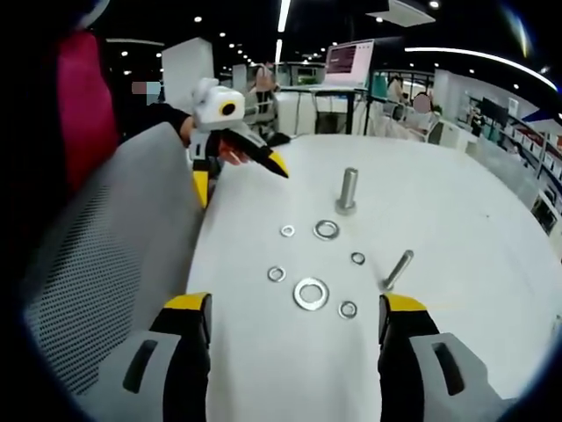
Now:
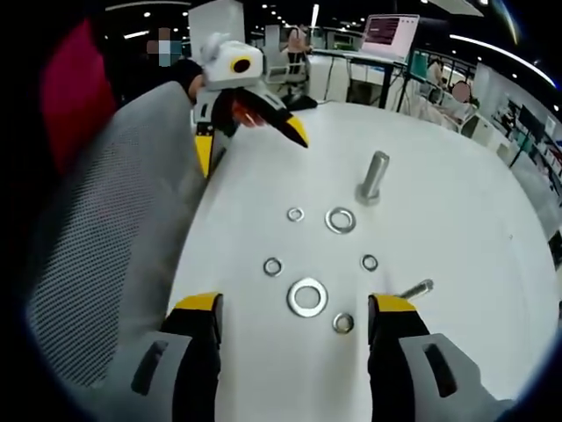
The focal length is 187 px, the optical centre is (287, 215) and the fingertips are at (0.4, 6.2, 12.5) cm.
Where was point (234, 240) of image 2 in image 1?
[236, 257]
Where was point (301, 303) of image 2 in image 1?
[306, 299]
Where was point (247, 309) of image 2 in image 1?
[258, 312]
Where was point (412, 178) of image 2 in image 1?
[382, 186]
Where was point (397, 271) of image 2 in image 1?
[383, 260]
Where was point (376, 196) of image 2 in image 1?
[353, 206]
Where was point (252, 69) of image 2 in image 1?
[237, 112]
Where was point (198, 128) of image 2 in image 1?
[195, 165]
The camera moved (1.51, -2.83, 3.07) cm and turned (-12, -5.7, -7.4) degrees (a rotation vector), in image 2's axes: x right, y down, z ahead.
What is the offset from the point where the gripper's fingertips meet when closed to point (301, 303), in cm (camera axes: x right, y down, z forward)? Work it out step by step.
Match in image 1: (306, 299)
Lens distortion: small
Without the rotation = (306, 299) rotated by (12, 5.7, 7.4) degrees = (315, 259)
Parallax in y = 259 - 303 = -44 px
Pixels from centre = 259 - 215 = 44 px
Depth = (focal length * move down - pixels from centre * move ahead) / parallax = (187 * (-2.83) - 44 * 3.07) / (-44) = (-529.21 - 135.08) / (-44) = -664.29 / (-44) = 15.1 cm
Right of the camera: about 1.2 cm
Down from the camera: about 7.8 cm
From the fingertips = (right, down, depth) - fingertips = (1.2, 7.8, 15.1) - (0.4, 6.2, 12.5) = (0.8, 1.6, 2.6) cm
Between the fingers? no
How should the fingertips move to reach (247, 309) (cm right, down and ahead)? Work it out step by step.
Match in image 1: (258, 312)
Lens distortion: large, but it has little effect on this depth
Without the rotation = (258, 312) rotated by (12, 5.7, 7.4) degrees = (270, 263)
Parallax in y = 263 - 309 = -46 px
Pixels from centre = 263 - 215 = 48 px
Depth = (focal length * move down - pixels from centre * move ahead) / parallax = (187 * (-2.83) - 48 * 3.07) / (-46) = (-529.21 - 147.36) / (-46) = -676.57 / (-46) = 14.7 cm
Right of the camera: about -3.5 cm
Down from the camera: about 8.3 cm
From the fingertips = (right, down, depth) - fingertips = (-3.5, 8.3, 14.7) - (0.4, 6.2, 12.5) = (-3.9, 2.1, 2.2) cm
Between the fingers? no
